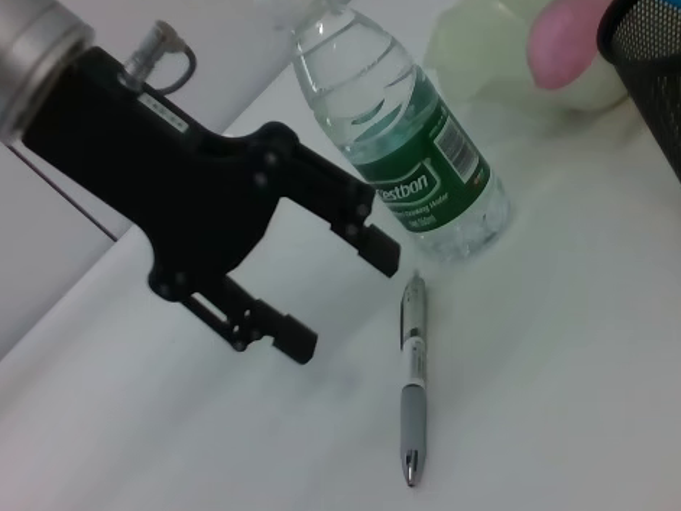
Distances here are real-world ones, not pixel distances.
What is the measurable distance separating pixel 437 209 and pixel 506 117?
13.8 cm

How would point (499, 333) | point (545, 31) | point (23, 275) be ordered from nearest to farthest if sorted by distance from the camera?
point (499, 333) < point (545, 31) < point (23, 275)

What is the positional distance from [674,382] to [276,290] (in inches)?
12.61

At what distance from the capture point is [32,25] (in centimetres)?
35.3

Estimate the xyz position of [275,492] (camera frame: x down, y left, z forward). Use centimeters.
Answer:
(12.1, 3.3, 44.8)

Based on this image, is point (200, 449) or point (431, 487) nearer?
point (431, 487)

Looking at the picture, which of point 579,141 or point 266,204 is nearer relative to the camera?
point 266,204

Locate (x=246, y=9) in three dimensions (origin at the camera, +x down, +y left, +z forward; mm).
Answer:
(-253, 96, 919)

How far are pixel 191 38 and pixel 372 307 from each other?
1.598 ft

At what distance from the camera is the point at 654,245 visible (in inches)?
15.60

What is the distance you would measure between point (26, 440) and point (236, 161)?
1.362 feet

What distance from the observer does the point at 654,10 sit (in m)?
0.361

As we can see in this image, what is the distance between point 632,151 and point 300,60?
0.180 metres

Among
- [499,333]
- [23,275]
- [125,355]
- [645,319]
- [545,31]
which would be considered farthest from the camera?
[23,275]

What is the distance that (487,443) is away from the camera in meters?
0.376

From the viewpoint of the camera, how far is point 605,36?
0.343 meters

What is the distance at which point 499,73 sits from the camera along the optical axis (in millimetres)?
558

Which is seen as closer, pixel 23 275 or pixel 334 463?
pixel 334 463

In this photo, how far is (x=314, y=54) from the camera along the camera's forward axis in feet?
1.406

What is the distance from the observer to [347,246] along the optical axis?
58.3cm

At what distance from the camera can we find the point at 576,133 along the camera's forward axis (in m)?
0.503

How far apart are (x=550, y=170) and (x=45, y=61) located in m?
0.274

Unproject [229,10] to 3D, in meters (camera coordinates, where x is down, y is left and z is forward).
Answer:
(-0.249, 0.112, 0.910)
